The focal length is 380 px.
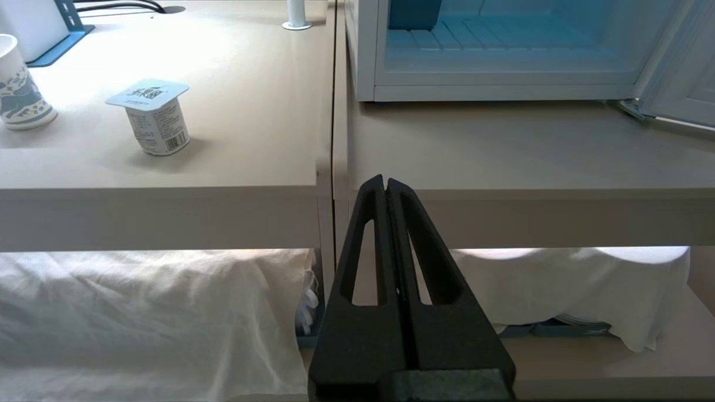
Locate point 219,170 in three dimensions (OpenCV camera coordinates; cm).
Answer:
(-14.1, -3.1, 38.9)

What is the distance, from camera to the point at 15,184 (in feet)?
1.206

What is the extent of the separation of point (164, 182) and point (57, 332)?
22.41 inches

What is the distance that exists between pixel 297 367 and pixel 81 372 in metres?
0.411

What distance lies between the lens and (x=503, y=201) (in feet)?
1.299

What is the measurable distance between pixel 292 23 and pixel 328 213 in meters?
0.484

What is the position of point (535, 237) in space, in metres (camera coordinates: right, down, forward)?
(0.202, 0.041, 0.436)

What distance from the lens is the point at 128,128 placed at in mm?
447

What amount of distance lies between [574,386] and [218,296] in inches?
28.01

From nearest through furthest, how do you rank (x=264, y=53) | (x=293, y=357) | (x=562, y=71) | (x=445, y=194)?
1. (x=445, y=194)
2. (x=562, y=71)
3. (x=264, y=53)
4. (x=293, y=357)

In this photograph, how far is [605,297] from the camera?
696 millimetres

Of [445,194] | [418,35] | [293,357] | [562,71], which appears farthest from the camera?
[293,357]

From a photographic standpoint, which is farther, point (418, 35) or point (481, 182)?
point (418, 35)

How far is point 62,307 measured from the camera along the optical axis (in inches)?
26.89

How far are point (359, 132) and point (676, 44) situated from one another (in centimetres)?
35.7

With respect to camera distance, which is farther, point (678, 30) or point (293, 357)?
point (293, 357)

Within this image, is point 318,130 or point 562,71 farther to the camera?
point 562,71

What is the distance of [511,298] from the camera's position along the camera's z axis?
69.7 cm

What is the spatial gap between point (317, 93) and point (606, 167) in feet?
1.176

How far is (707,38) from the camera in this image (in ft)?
1.319

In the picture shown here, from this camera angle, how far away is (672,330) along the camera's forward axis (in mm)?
824

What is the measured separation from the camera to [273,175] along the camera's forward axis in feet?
1.265

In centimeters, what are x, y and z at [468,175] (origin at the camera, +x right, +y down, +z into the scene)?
(11.3, -2.6, 39.6)
